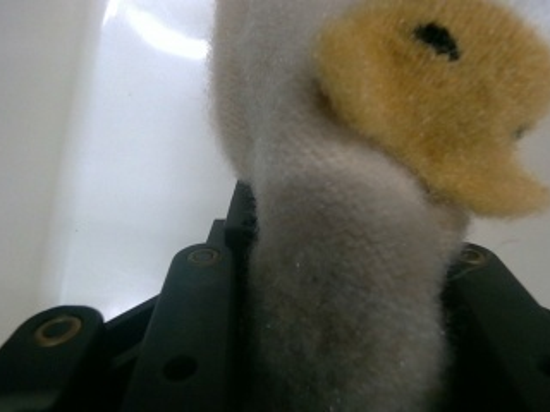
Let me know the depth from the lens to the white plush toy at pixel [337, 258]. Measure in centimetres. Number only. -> 5.8
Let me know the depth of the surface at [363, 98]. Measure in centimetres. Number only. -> 5.8
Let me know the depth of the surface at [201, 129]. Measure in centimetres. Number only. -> 18.0
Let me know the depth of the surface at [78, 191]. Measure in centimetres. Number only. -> 17.3
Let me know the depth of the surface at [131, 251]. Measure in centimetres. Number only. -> 17.7
